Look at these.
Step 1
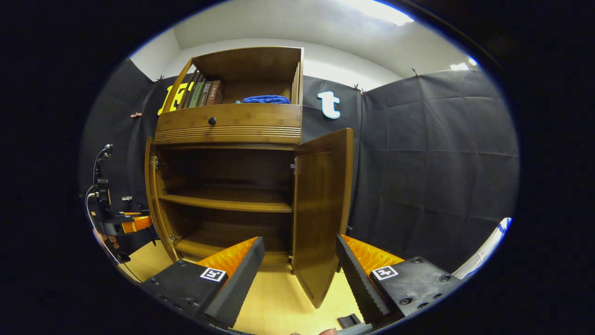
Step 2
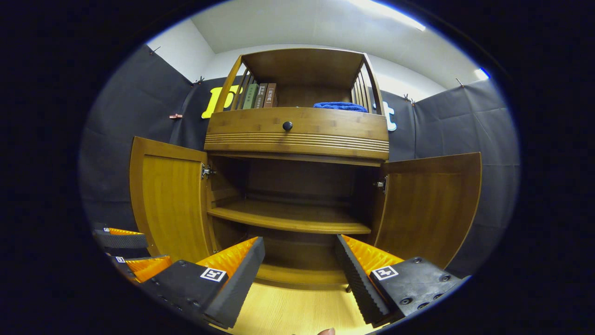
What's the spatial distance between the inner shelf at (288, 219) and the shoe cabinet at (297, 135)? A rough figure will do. 30 centimetres.
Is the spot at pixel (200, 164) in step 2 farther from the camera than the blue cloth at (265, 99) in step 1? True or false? False.
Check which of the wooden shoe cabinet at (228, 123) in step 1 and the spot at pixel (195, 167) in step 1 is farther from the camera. The spot at pixel (195, 167) in step 1.
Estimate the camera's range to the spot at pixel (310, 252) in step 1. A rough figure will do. 30 centimetres.
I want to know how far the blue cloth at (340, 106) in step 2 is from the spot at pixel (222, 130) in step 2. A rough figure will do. 40 centimetres.
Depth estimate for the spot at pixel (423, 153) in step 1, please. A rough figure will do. 65 centimetres.
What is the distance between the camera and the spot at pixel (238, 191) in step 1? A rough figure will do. 68 centimetres.
